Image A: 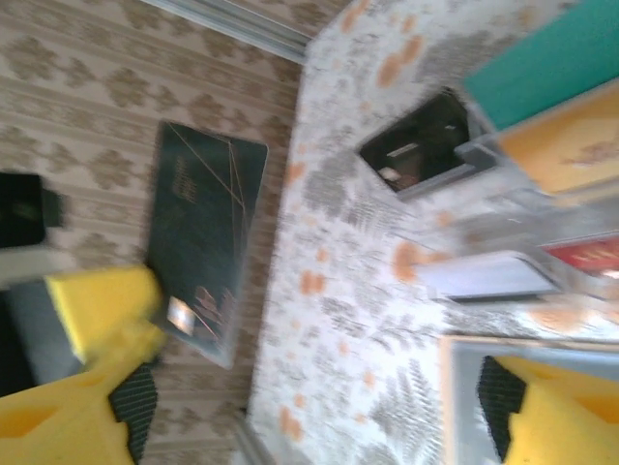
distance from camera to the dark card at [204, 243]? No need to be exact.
14 centimetres.

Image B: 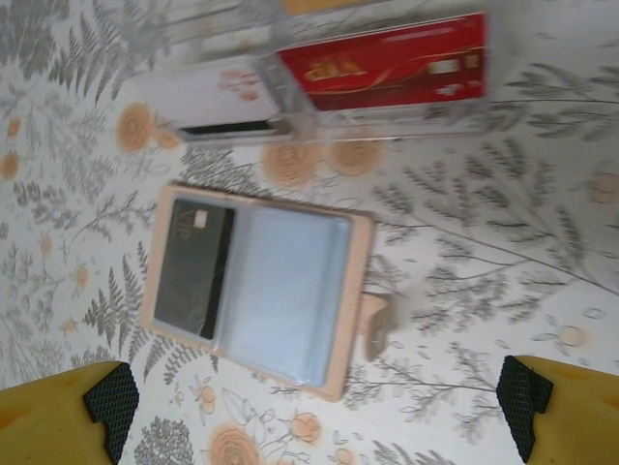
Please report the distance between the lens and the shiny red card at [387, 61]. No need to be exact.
17 centimetres.

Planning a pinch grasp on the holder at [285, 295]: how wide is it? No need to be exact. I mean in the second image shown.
10 centimetres.

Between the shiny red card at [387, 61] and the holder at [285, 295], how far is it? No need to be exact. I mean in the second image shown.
13 centimetres.

